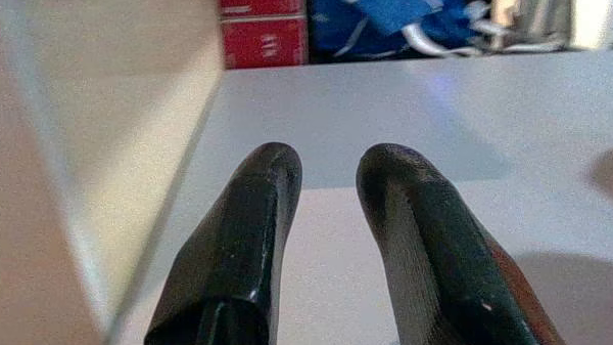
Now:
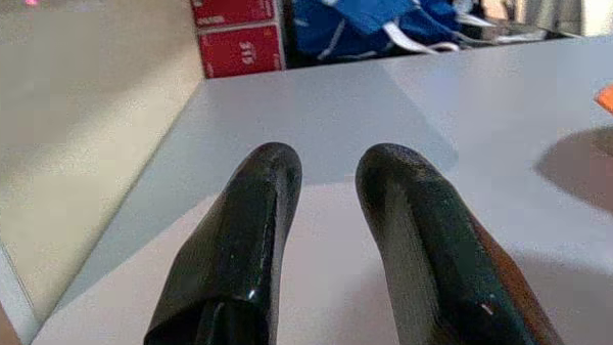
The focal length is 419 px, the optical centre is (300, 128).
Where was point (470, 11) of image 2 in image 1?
[481, 18]
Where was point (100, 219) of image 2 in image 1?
[157, 212]
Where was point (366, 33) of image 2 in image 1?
[386, 33]
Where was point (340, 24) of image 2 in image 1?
[361, 22]
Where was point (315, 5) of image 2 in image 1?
[336, 1]
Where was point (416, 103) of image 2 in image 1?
[450, 109]
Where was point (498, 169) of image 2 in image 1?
[551, 180]
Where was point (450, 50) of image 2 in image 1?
[467, 56]
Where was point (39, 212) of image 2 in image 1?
[117, 205]
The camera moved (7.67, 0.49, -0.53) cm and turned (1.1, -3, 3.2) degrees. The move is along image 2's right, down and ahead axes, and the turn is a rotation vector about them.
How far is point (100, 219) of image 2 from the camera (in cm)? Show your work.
Same point in image 1: (157, 212)
Lens distortion: small
With the camera's turn undone = (157, 212) rotated by (-1.1, 3, -3.2) degrees = (186, 226)
Disparity in x = 186 - 100 = 86 px
Pixels from centre = 186 - 300 = -114 px
Depth = (focal length × move right - pixels from centre × move ahead) / disparity = (419 × 7.67 - (-114) × (-0.53)) / 86 = (3213.73 - 60.42) / 86 = 3153.31 / 86 = 36.7 cm
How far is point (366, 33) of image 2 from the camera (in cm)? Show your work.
Same point in image 1: (386, 33)
Lens distortion: small
With the camera's turn undone = (386, 33) rotated by (-1.1, 3, -3.2) degrees = (403, 35)
Disparity in x = 403 - 366 = 37 px
Pixels from centre = 403 - 300 = 103 px
Depth = (focal length × move right - pixels from centre × move ahead) / disparity = (419 × 7.67 - 103 × (-0.53)) / 37 = (3213.73 - (-54.59)) / 37 = 3268.32 / 37 = 88.3 cm
